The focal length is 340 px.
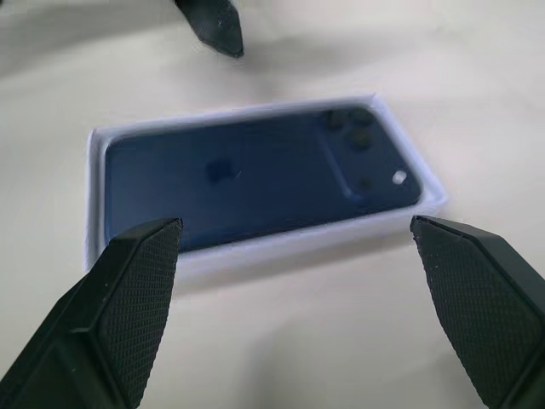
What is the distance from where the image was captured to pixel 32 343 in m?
0.055

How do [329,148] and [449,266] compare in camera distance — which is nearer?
[449,266]

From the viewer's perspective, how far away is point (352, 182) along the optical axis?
185 millimetres

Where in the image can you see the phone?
[256,175]

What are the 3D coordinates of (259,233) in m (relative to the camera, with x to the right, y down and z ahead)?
(-0.004, 0.015, 0.165)

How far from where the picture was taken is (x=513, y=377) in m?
0.061

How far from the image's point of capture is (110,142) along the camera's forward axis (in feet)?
0.651

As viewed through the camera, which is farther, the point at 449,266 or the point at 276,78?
the point at 276,78

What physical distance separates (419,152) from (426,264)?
128 millimetres

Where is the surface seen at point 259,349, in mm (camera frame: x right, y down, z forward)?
(-3, 57, 130)

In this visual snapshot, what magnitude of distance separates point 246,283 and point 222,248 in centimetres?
2.1

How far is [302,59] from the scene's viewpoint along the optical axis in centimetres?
25.8

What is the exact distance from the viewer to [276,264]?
158 mm

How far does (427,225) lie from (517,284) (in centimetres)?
3.2

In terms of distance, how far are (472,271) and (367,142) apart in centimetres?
14.2

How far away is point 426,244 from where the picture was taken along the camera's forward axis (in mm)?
93

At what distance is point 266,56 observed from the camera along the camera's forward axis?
0.258m

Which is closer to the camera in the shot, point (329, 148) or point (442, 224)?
point (442, 224)
